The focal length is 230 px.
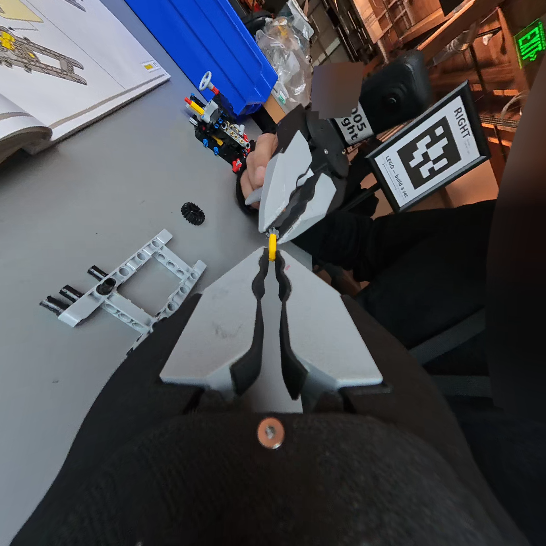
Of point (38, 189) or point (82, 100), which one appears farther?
point (82, 100)

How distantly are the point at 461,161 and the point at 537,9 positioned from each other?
376.8cm

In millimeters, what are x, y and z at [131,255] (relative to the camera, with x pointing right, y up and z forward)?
(-88, 11, 143)

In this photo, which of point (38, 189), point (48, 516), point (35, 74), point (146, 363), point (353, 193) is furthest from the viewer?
point (353, 193)

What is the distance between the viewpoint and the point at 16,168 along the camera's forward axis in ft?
0.385

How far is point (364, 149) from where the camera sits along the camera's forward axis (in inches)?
42.68

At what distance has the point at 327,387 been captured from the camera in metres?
0.064

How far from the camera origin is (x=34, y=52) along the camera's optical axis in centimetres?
15.5

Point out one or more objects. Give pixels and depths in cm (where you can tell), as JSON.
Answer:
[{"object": "yellow axle", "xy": [272, 247]}, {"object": "bigger black sub-build", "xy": [220, 131], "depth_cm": 30.6}, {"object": "black gear", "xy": [192, 212], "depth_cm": 19.8}, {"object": "worktop", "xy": [88, 192], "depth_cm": 14.1}]

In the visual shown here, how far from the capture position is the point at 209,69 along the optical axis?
0.356 meters

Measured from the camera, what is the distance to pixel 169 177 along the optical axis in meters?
0.209

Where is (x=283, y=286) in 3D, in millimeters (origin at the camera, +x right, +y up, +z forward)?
(5, -6, 107)

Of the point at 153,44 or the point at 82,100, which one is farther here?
the point at 153,44

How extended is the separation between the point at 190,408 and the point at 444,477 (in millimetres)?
57

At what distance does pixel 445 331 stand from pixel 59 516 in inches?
11.78

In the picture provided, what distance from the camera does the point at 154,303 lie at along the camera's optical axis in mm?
139

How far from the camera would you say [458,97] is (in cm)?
64.8

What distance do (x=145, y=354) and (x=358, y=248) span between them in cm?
39.9
